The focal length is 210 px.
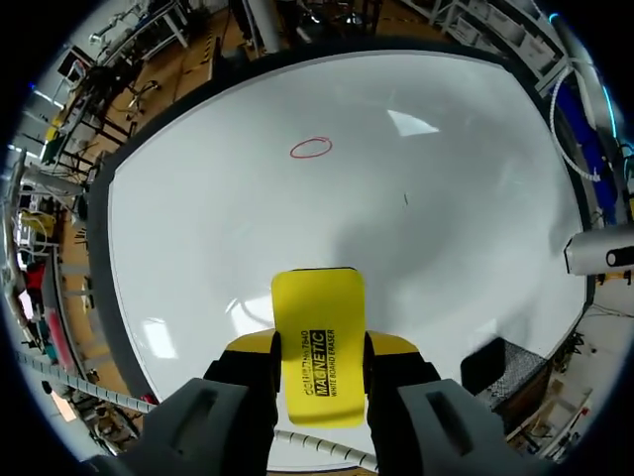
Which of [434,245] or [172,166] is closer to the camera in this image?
[434,245]

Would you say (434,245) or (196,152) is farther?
(196,152)

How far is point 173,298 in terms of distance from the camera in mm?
204

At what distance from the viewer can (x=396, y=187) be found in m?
0.20

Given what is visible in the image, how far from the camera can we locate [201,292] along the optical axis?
0.660 feet

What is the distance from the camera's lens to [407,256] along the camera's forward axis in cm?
18.9

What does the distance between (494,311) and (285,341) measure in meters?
0.24

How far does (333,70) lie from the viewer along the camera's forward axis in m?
0.21

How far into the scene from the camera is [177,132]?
0.731 ft

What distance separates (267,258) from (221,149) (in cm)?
14.5

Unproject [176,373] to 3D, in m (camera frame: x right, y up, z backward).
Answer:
(-0.205, -0.184, -0.197)

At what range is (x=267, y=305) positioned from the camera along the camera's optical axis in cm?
19.5

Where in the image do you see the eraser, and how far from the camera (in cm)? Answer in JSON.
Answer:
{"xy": [317, 317], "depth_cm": 9.7}

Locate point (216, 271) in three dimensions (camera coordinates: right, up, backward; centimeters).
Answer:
(-11.3, -3.0, -20.1)

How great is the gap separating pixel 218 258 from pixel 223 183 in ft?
0.27

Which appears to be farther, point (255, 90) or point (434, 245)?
point (255, 90)

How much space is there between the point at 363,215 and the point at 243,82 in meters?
0.26

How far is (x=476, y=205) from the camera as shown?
18.6 cm
